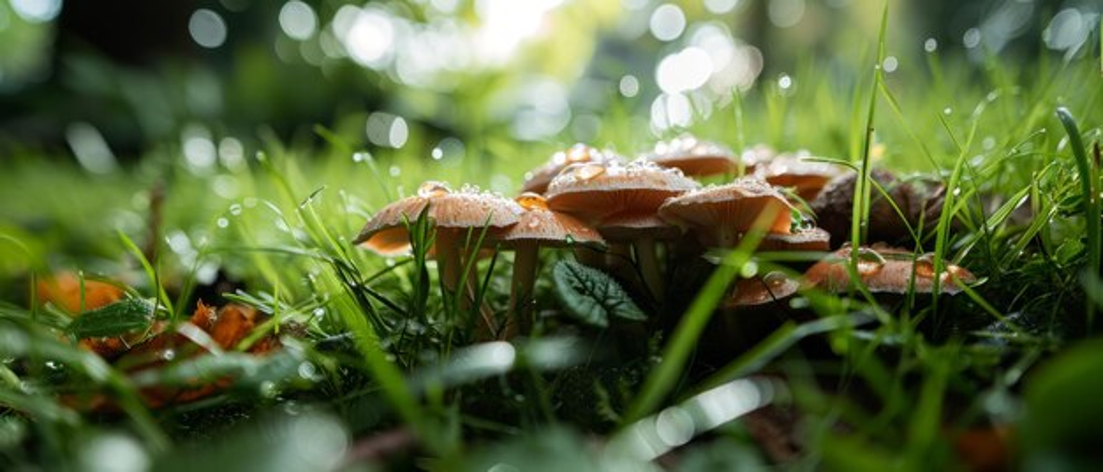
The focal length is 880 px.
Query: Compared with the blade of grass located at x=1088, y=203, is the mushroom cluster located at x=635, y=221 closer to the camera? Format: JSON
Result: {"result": false}
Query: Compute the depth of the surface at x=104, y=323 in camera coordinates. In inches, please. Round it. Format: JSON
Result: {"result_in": 10}
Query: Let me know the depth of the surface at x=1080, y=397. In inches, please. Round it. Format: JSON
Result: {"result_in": 7}
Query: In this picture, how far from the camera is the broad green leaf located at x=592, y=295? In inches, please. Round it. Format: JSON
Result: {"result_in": 10}
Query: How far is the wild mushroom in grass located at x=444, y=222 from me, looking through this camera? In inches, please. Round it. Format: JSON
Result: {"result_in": 11}
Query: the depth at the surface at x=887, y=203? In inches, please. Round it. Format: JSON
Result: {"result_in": 12}
